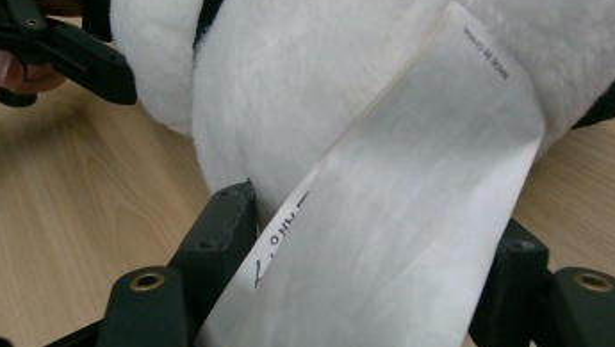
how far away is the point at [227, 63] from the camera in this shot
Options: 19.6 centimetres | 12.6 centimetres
12.6 centimetres
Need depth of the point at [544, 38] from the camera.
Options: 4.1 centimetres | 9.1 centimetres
9.1 centimetres
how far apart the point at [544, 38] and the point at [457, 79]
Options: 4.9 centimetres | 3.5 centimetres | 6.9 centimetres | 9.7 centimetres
3.5 centimetres
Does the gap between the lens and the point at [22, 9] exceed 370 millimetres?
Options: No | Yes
No
